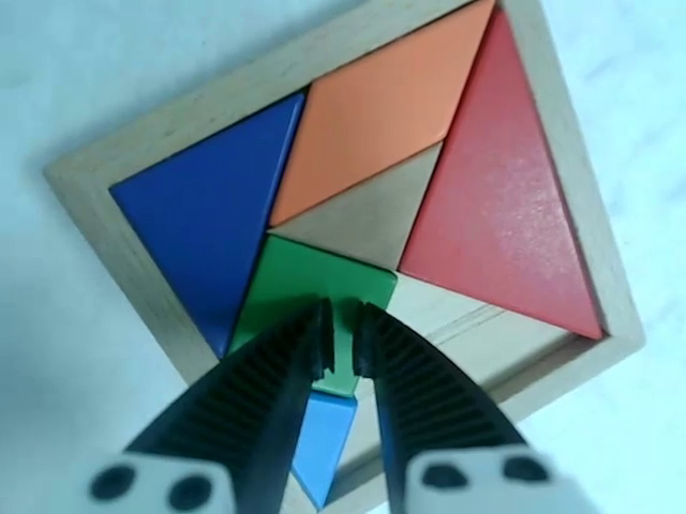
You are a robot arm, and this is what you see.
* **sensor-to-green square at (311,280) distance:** 12.0 centimeters
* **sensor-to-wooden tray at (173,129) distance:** 10.8 centimeters
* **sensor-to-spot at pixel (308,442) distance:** 13.0 centimeters
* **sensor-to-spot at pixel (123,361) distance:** 12.5 centimeters
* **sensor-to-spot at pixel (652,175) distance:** 14.8 centimeters
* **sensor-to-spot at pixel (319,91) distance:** 11.2 centimeters
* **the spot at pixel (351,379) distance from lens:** 13.0 centimeters
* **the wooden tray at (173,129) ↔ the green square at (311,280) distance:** 4.7 centimeters
